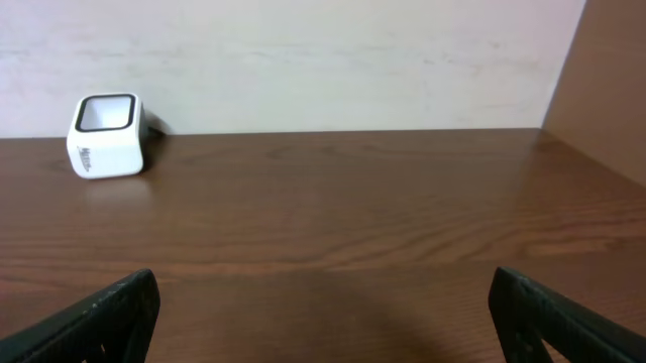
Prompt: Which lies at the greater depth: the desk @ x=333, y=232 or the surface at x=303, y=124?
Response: The surface at x=303, y=124

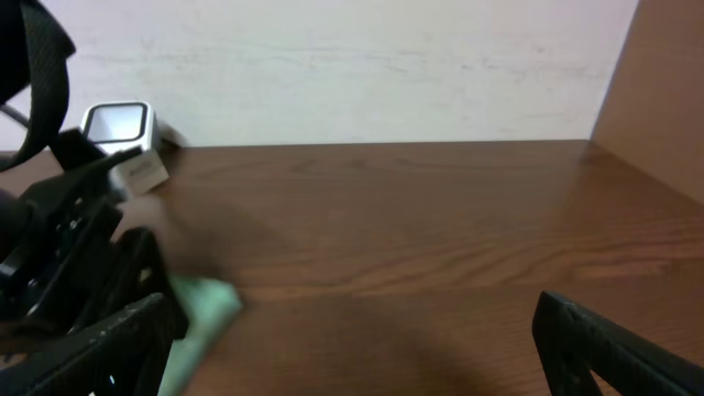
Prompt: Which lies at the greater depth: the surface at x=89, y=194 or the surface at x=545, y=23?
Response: The surface at x=545, y=23

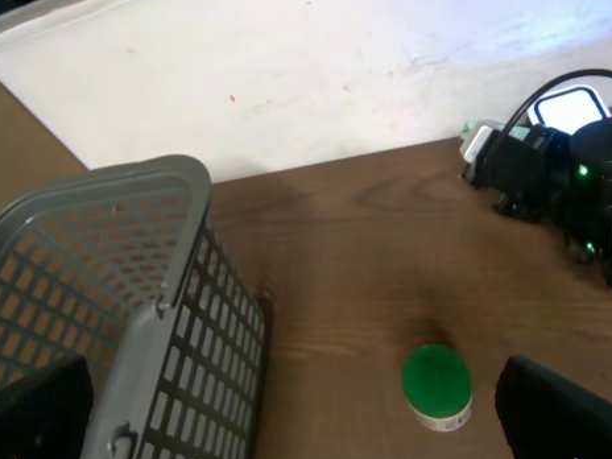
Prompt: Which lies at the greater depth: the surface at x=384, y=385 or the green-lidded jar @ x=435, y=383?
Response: The surface at x=384, y=385

